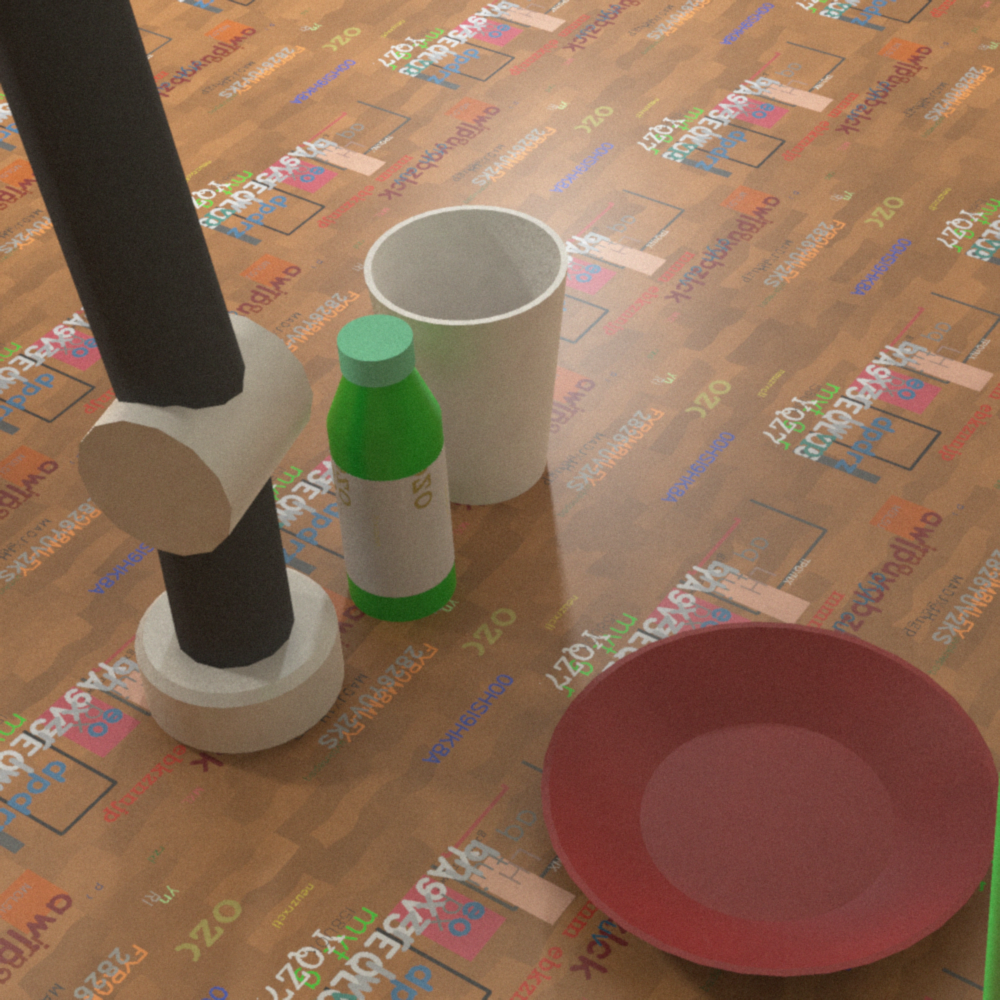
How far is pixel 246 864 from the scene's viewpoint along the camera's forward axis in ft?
2.60

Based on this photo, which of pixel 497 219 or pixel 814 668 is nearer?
pixel 814 668

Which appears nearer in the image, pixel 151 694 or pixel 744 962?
pixel 744 962

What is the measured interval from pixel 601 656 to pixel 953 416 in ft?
0.74

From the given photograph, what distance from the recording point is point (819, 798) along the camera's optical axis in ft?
2.61

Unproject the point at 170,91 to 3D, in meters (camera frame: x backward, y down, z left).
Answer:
(-1.223, -0.241, 0.195)

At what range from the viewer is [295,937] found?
76.6cm

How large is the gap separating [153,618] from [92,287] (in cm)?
18.4

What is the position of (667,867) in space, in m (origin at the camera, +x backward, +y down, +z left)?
(-0.776, 0.138, -0.063)

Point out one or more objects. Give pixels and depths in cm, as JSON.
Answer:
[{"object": "cup", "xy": [485, 356], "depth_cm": 86.8}, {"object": "plate", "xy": [771, 798], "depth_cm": 79.8}]

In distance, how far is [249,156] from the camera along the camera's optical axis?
1.17 metres

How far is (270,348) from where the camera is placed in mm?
767

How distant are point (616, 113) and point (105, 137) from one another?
55.8 centimetres

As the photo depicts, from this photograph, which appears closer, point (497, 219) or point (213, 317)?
point (213, 317)

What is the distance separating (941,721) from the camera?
0.80 m

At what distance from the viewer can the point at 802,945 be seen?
73.6 cm

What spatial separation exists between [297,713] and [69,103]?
0.28 meters

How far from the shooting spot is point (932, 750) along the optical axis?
0.80m
